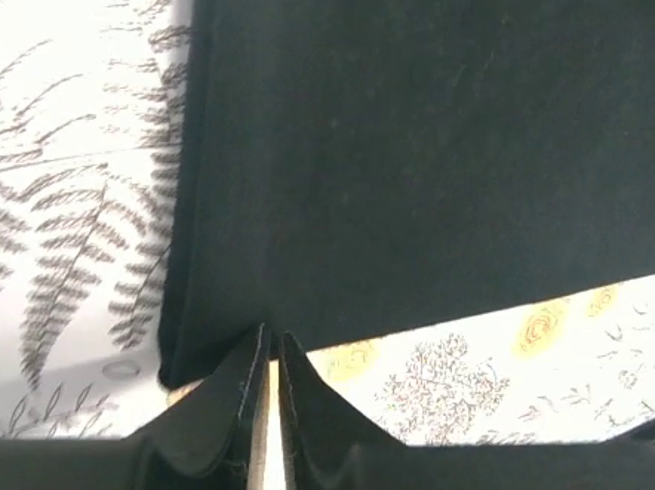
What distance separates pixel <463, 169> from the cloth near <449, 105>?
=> 0.022 meters.
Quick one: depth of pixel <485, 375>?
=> 0.242 meters.
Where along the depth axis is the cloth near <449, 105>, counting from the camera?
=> 0.159 meters.
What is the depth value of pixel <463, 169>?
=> 0.173 meters.
